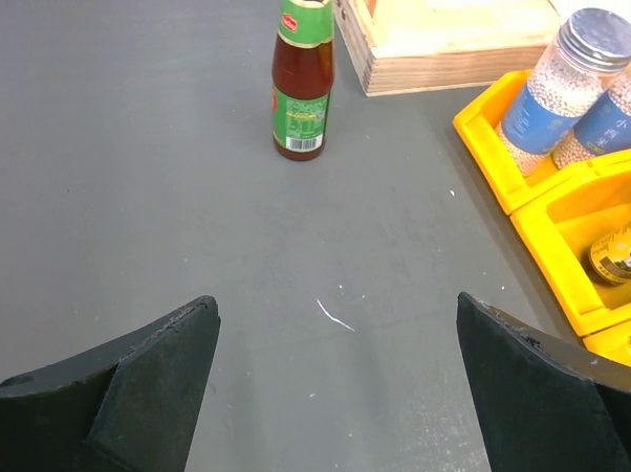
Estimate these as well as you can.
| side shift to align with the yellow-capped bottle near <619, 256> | 24.1 centimetres right |
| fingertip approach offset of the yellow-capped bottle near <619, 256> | 14.0 centimetres |
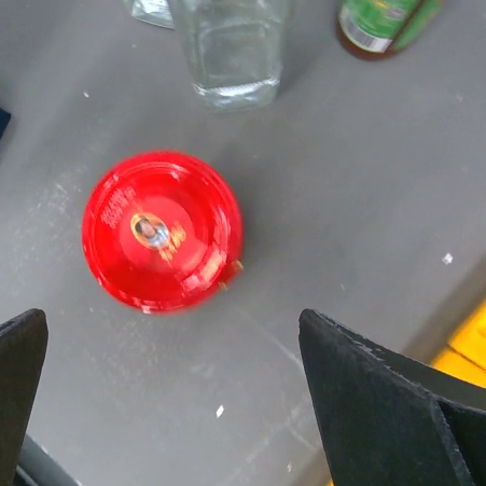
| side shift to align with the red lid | 0.4 centimetres left |
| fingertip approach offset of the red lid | 3.8 centimetres |
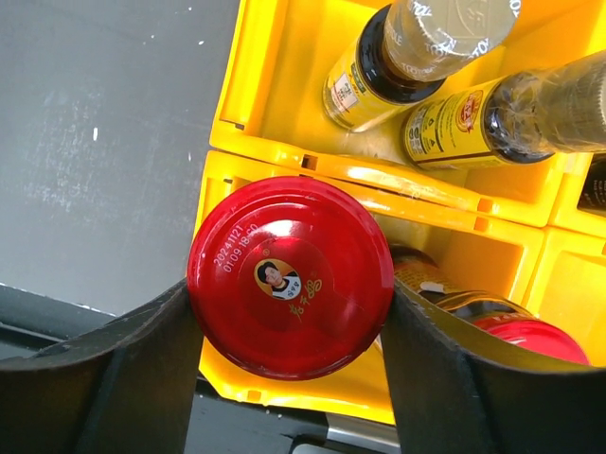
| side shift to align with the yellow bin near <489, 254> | 10.8 centimetres right |
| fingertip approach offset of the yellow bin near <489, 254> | 4.2 centimetres |
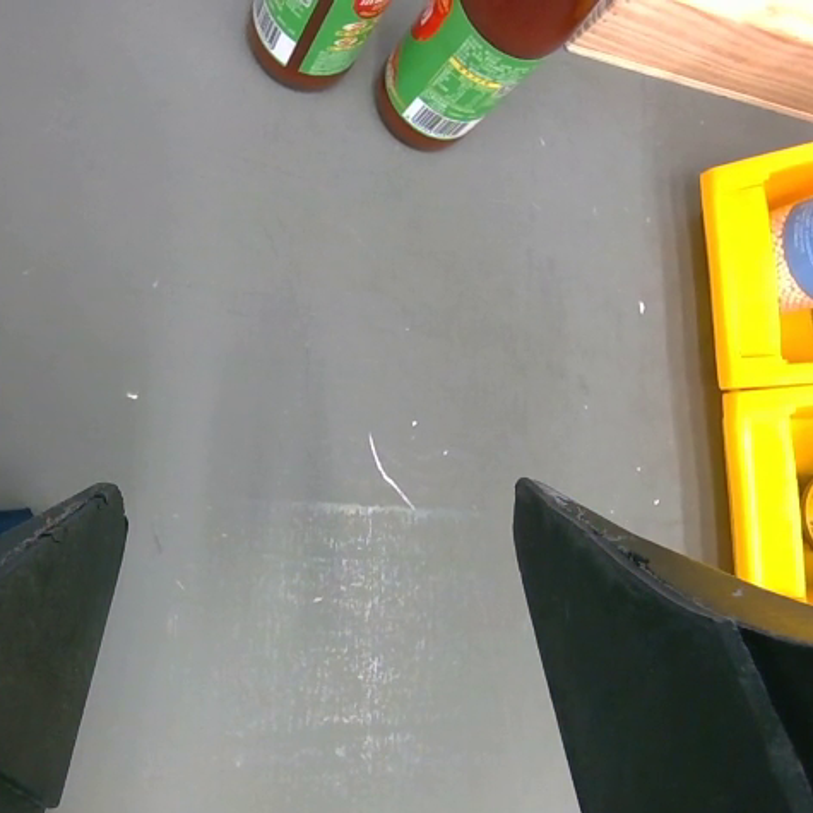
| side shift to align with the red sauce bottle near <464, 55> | 5.8 centimetres right |
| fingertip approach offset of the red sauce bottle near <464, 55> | 19.9 centimetres |
